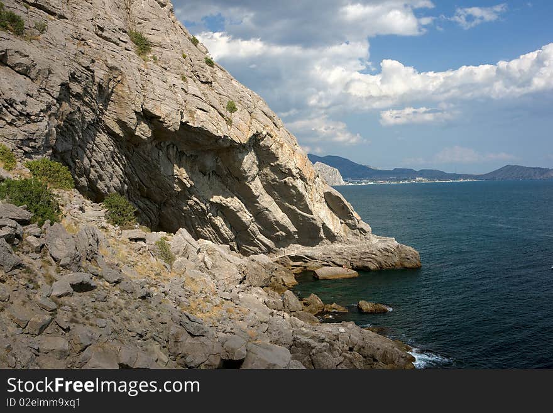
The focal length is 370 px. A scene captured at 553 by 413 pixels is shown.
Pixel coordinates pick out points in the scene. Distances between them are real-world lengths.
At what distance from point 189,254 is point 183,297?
783 cm

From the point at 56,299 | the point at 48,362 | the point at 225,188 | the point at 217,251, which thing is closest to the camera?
the point at 48,362

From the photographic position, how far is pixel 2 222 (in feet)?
54.4

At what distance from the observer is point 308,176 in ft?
170

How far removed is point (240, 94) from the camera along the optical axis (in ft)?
157

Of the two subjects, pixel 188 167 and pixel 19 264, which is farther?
pixel 188 167

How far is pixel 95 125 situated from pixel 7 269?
20.8m

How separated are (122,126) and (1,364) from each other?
25.6 m

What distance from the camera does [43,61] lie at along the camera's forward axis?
25984 millimetres

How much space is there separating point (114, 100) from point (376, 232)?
60.0 m

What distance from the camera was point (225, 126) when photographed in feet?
137

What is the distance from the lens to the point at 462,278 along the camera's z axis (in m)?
46.8

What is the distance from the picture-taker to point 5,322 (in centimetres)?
1348

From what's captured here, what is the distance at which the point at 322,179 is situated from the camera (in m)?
59.0

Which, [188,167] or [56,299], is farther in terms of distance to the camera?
[188,167]

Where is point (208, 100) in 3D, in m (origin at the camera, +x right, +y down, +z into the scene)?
(-7.50, -11.72, 41.50)

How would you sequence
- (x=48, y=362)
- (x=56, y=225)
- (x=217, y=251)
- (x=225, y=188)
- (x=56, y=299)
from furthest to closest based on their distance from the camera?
(x=225, y=188)
(x=217, y=251)
(x=56, y=225)
(x=56, y=299)
(x=48, y=362)

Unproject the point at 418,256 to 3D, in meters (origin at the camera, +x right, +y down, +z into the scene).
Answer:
(20.83, 7.36, 54.72)

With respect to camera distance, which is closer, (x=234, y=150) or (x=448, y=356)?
(x=448, y=356)

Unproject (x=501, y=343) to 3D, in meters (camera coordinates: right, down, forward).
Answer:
(17.96, 10.92, 29.80)

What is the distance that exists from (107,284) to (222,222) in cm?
2853

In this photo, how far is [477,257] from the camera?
184ft

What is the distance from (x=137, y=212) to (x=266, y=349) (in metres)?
24.6
